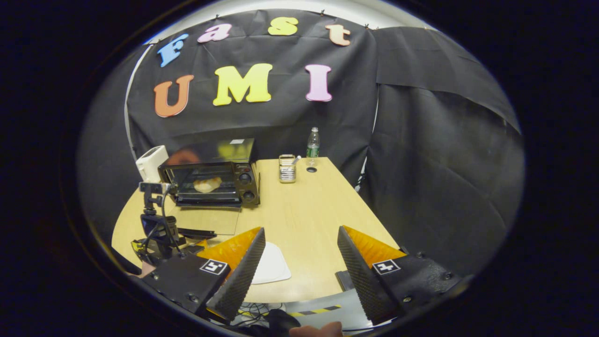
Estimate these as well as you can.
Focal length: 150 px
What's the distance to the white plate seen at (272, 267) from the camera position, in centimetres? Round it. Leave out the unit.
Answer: 28
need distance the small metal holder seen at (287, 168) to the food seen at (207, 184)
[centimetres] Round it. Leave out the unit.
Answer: 33
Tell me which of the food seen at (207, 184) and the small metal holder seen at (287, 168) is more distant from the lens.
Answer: small metal holder
